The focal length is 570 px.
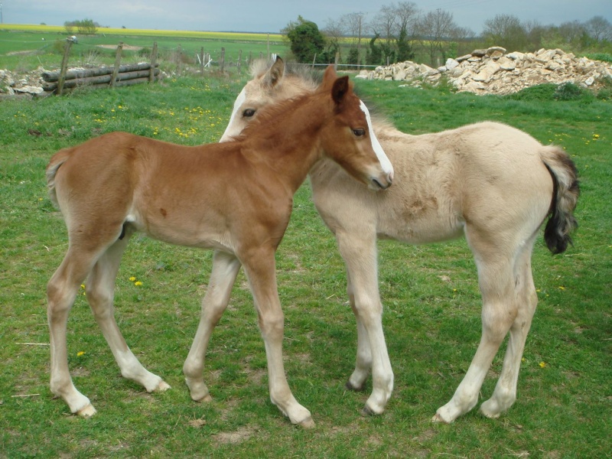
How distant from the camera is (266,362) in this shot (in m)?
4.26

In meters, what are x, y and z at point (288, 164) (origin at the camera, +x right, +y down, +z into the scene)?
(-0.11, -0.41, 3.62)

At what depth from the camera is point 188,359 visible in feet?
12.3

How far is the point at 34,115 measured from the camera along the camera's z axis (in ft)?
36.1

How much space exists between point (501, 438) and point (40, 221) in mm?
5511

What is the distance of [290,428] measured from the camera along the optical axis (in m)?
3.49

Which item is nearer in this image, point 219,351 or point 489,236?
point 489,236

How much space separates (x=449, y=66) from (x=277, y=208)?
77.3ft

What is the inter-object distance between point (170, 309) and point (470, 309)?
2.78 meters

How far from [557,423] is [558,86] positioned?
729 inches

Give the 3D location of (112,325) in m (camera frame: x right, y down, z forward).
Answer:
(-1.30, 0.65, 3.82)

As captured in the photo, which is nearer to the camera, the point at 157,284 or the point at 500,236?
the point at 500,236

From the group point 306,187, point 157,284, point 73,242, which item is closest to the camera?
point 73,242

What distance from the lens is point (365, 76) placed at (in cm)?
2930

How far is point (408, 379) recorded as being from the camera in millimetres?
4133

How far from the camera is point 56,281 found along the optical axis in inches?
135

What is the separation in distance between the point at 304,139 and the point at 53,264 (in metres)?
3.35

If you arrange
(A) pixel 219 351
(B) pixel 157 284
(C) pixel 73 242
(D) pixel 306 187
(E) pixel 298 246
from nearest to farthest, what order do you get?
(C) pixel 73 242, (A) pixel 219 351, (B) pixel 157 284, (E) pixel 298 246, (D) pixel 306 187

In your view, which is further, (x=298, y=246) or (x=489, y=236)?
(x=298, y=246)

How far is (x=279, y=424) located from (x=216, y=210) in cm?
138

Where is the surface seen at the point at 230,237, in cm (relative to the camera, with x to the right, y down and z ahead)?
(-46, 5, 349)

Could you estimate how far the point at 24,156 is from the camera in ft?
29.7

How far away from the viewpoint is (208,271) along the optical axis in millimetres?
5812
